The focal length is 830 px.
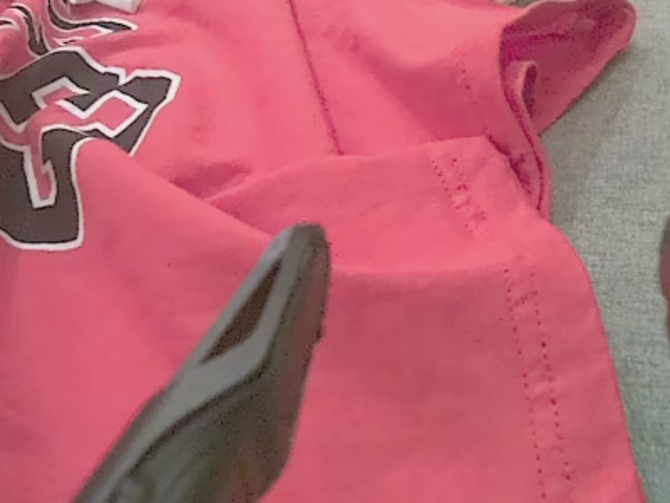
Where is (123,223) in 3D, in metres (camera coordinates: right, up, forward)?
(-0.052, 0.007, 0.217)

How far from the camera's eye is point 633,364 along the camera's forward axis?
0.564ft

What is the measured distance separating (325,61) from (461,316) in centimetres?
13.2

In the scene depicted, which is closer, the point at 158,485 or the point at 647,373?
the point at 158,485

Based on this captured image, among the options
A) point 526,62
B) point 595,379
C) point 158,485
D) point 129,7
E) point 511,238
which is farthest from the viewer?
point 129,7

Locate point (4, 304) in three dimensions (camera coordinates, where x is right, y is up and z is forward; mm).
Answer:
(-79, -12, 217)

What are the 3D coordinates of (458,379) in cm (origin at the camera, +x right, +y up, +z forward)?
(2.5, -2.6, 16.5)

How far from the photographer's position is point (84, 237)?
237mm

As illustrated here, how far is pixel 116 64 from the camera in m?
0.310

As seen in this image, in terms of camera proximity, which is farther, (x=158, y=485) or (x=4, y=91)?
(x=4, y=91)

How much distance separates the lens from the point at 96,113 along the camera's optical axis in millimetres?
287

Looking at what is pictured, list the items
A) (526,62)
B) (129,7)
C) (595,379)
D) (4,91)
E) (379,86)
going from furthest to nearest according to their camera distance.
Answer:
(129,7), (4,91), (379,86), (526,62), (595,379)

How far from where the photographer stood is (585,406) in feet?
0.510

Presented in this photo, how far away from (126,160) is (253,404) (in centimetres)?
15.5

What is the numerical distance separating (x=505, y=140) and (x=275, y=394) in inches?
5.26

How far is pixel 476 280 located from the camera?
169 millimetres

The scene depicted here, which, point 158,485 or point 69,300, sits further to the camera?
point 69,300

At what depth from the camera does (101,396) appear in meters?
0.200

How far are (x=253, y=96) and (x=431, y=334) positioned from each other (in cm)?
12.2

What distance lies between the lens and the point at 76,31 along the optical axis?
0.339 metres

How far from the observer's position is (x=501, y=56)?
0.681 ft

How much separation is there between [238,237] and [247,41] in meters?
0.114

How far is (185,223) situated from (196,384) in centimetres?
11.6
